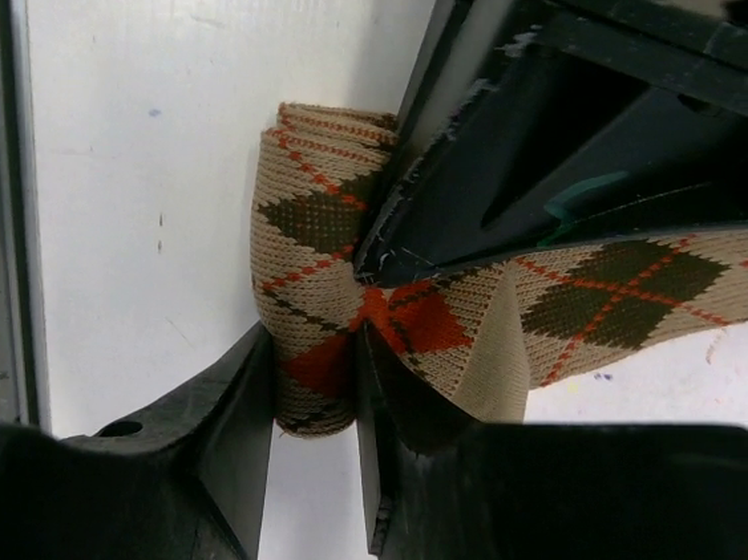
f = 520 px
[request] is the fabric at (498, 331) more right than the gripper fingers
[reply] yes
